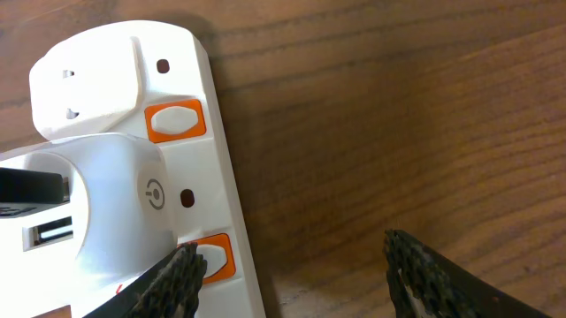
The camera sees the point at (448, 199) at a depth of 0.116 meters.
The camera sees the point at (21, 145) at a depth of 0.142 meters.
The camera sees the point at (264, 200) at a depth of 0.124 meters.
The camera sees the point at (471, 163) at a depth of 0.117 meters.
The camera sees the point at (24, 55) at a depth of 0.150 meters.
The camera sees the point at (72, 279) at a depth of 0.075 meters.
